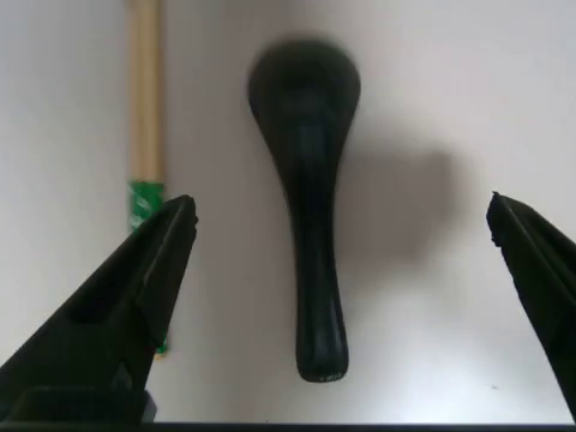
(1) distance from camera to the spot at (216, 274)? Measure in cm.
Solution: The distance between the lens and the spot at (216, 274) is 18.0 cm.
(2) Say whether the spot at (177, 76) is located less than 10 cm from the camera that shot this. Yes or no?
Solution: no
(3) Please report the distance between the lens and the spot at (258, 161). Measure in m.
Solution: The spot at (258, 161) lies at roughly 0.176 m from the camera.
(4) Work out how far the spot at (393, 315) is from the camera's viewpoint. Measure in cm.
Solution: The spot at (393, 315) lies at roughly 17.4 cm from the camera.
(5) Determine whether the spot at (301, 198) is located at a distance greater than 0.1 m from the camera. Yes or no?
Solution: yes
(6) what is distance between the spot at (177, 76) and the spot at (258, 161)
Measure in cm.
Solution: The segment joining the spot at (177, 76) and the spot at (258, 161) has a length of 5.1 cm.
